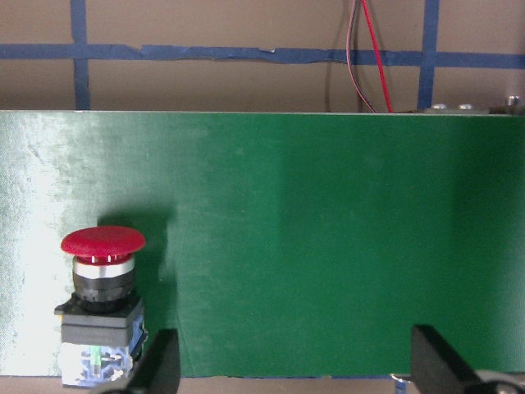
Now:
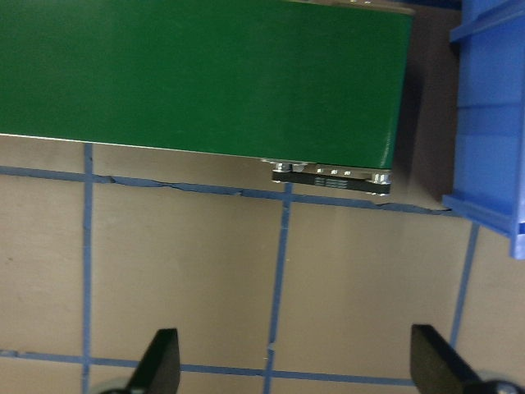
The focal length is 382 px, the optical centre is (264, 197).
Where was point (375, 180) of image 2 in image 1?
out of view
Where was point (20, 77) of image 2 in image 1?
out of view
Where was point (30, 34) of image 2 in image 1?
out of view
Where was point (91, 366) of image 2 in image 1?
out of view
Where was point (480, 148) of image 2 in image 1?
out of view
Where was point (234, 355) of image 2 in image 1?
out of view
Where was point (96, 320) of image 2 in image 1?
out of view
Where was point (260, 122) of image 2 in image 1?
[383, 316]
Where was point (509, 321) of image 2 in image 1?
out of view
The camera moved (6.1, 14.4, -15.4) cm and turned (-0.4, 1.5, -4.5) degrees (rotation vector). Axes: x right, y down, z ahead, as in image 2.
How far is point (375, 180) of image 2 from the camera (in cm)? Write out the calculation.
In image 1: out of view, so can't triangulate
Depth ~ 39.1 cm
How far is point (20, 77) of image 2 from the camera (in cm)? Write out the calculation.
In image 1: out of view, so can't triangulate
Depth ~ 36.1 cm
